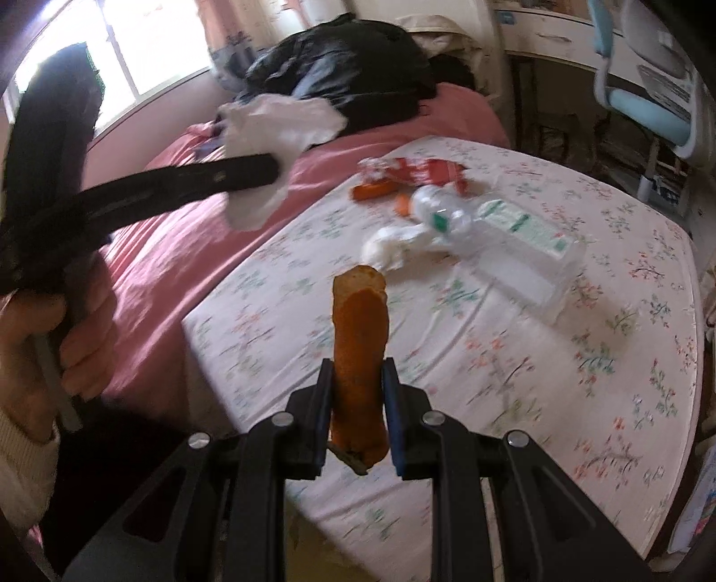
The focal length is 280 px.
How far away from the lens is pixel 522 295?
19.9 cm

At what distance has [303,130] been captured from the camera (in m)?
0.138

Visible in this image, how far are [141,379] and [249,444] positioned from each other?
0.323 meters

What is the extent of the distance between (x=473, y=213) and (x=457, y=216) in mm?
17

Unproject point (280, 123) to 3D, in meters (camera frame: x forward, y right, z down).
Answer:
(0.130, -0.044, -0.102)

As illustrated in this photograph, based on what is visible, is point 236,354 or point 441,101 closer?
point 236,354

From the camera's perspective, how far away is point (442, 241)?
9.52 inches

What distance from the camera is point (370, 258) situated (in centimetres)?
25.3

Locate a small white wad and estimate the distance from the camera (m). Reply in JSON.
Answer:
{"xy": [389, 244], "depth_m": 0.244}

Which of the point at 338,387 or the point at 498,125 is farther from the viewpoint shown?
the point at 498,125

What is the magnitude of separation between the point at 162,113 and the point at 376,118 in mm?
1202

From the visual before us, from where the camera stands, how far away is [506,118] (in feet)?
2.716

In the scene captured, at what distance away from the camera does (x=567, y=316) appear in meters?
0.174

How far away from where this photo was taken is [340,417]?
0.102m

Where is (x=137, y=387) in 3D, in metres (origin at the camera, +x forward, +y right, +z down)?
(0.258, -0.285, 0.112)

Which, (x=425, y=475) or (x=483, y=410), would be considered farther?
(x=483, y=410)

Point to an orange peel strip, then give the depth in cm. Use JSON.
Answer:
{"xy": [360, 340], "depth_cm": 10.3}

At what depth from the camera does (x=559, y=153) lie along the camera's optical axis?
897 millimetres

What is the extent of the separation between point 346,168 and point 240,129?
0.292 meters
